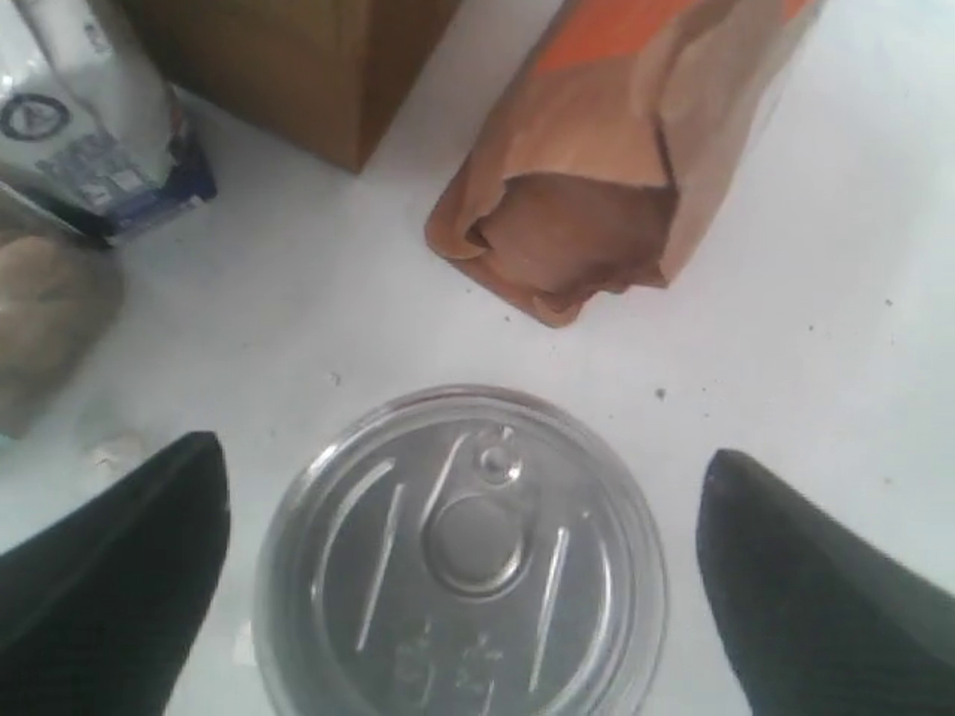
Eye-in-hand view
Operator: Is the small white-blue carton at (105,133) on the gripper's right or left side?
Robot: Left
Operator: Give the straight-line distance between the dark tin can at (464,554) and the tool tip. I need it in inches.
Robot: 0.7 in
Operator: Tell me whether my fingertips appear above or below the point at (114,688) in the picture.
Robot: Above
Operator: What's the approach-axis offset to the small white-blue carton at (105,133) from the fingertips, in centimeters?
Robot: 8.9 cm
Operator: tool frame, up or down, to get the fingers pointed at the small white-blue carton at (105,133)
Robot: Up
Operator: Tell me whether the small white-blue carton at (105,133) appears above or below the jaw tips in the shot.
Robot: Above
